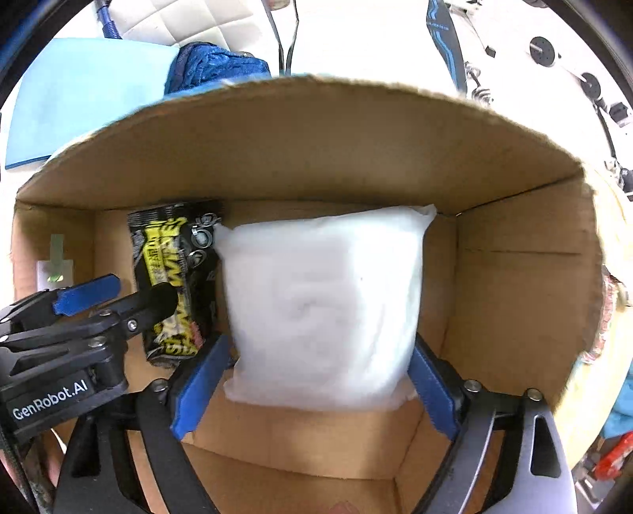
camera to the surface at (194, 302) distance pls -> Somewhere near 129 millimetres.
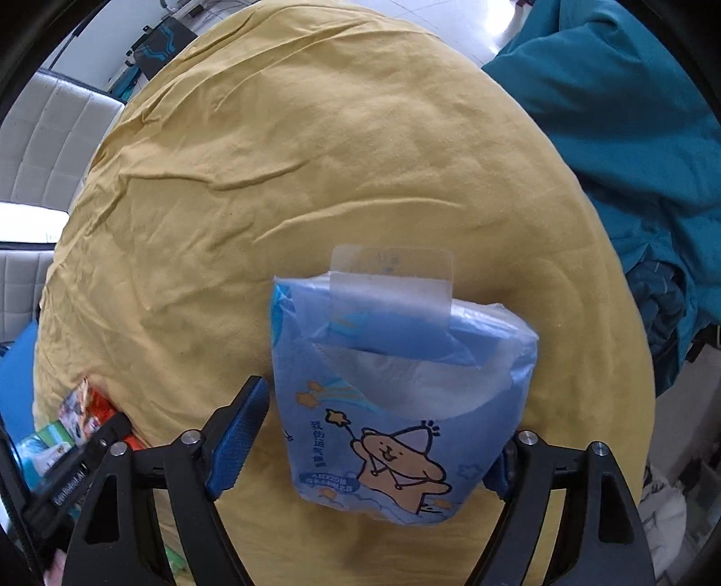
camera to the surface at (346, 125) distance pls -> Somewhere near 89 millimetres.
